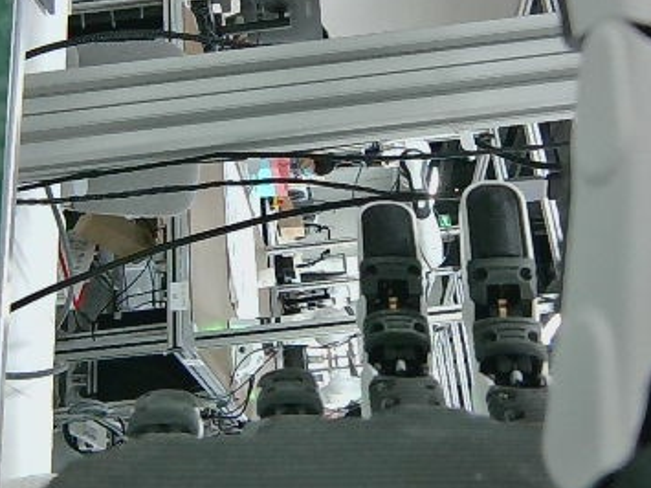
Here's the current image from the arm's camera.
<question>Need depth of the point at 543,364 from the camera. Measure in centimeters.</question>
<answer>22.0 centimeters</answer>
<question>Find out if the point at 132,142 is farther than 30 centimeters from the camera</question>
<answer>yes</answer>
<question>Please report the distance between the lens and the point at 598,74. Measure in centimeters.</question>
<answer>8.5 centimeters</answer>
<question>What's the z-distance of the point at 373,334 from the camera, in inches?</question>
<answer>8.9 inches</answer>
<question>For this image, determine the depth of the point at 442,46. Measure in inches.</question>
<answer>19.9 inches</answer>
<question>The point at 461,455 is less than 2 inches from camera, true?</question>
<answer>no</answer>
